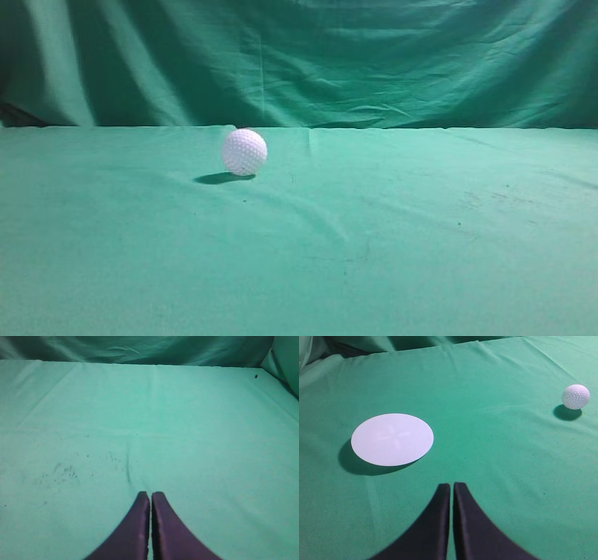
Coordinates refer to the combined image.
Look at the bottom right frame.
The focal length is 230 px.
How much more forward travel do the fingers need to be level with the flat white round plate located at [392, 439]?
a: 0.21 m
b: 0.44 m
a
Report the horizontal and vertical correction that brings the gripper in line with the ball located at [575, 396].
a: right by 0.19 m, up by 0.01 m
b: left by 0.19 m, up by 0.01 m
a
Along the approach axis only, how far from the fingertips to the ball located at [575, 396]?
a: 0.38 m
b: 0.17 m
c: 0.26 m
c
